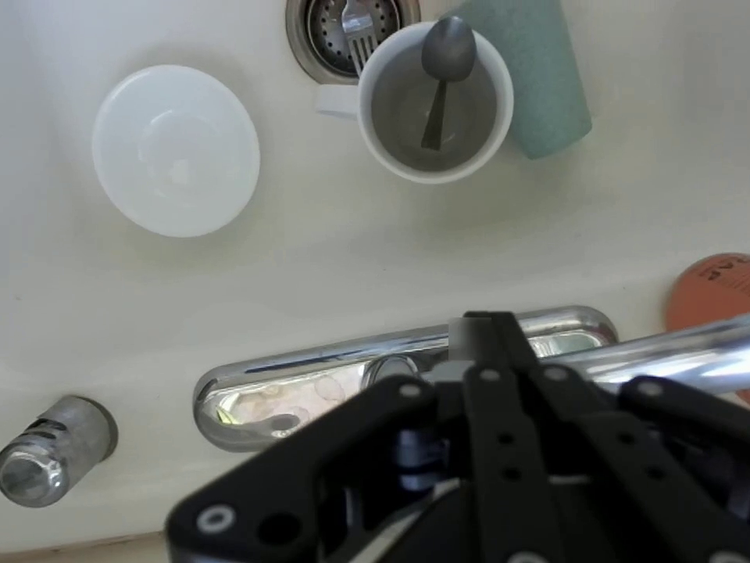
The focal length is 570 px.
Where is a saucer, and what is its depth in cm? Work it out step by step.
Position in the image: (176, 151)
Edges: (113, 88), (238, 213)
Apparent size = sqrt((238 - 113)^2 + (213 - 88)^2) = 177 px
True size ≈ 14.0 cm
Distance from the camera = focal length * true size / apparent size = 570 * 14.0 / 177 = 45.1 cm
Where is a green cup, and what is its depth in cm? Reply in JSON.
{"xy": [536, 78], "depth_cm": 42.3}
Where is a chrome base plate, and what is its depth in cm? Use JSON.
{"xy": [322, 392], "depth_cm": 33.8}
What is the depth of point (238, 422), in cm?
34.8
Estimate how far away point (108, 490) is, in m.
0.368
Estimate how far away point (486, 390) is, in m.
0.120
